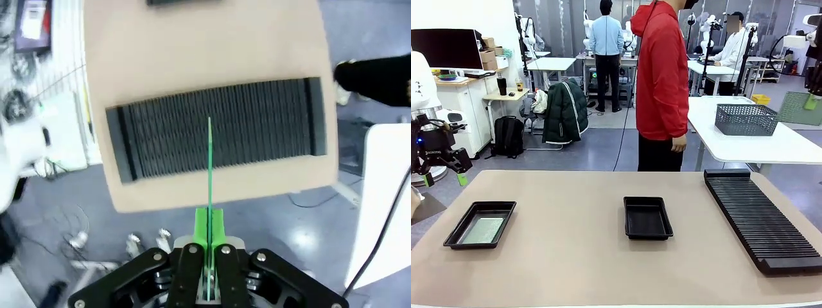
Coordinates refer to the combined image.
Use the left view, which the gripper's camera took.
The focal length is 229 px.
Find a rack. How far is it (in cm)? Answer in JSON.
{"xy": [257, 138], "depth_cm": 50.1}
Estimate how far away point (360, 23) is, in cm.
116.5
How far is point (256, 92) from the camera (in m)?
0.479
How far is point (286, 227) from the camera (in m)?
1.573
